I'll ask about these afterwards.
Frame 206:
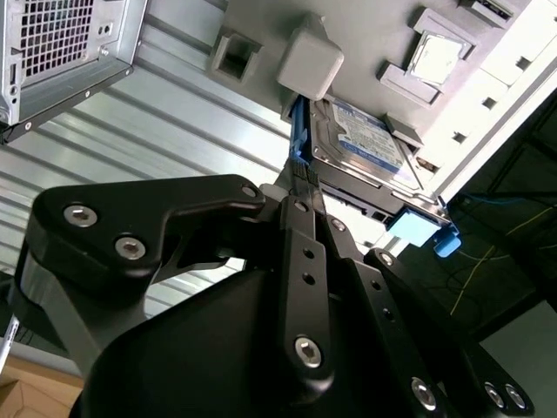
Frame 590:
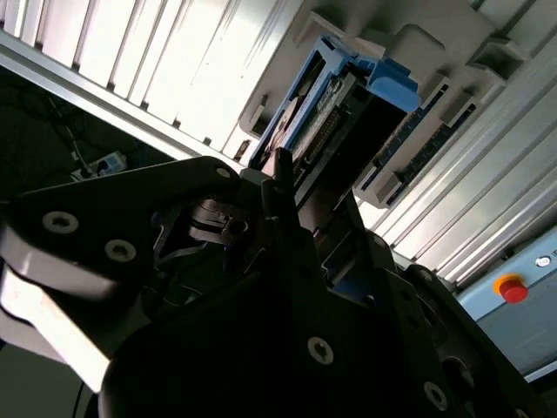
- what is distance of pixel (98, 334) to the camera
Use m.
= 0.064
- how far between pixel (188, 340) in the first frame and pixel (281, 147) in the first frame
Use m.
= 0.312
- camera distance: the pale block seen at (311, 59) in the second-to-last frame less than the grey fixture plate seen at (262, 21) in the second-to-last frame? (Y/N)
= Y.
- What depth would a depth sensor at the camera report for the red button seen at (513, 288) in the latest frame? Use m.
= 0.426
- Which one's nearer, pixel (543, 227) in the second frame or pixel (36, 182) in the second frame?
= pixel (543, 227) in the second frame
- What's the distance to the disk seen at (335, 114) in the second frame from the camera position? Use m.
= 0.126
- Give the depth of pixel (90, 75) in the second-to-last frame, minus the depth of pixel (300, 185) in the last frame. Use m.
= 0.129
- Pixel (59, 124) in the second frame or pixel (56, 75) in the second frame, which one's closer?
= pixel (56, 75) in the second frame
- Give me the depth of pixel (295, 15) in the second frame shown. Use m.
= 0.335
